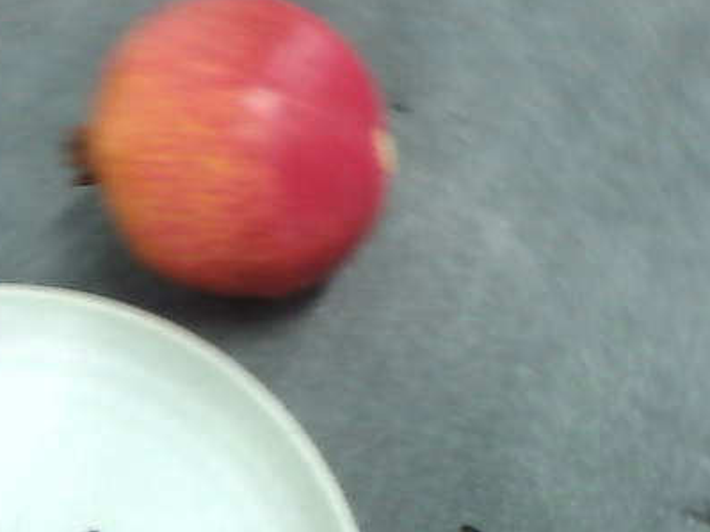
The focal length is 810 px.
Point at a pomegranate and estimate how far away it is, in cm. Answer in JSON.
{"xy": [235, 148], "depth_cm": 18.6}
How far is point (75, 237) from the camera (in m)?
0.264
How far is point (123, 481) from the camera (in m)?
0.217
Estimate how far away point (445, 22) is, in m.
0.304
